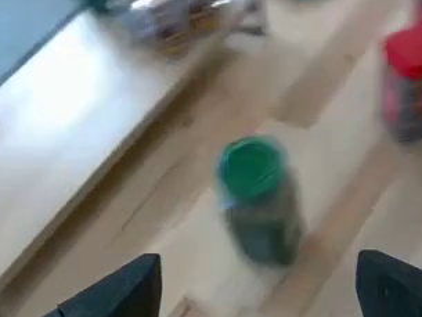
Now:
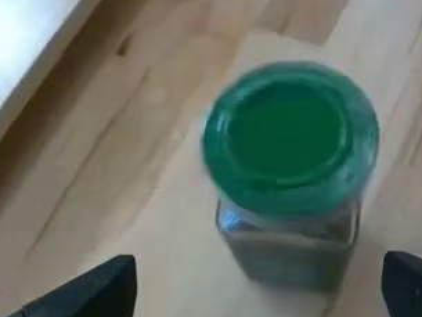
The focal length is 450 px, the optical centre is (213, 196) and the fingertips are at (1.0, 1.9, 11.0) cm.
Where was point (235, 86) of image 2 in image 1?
[236, 143]
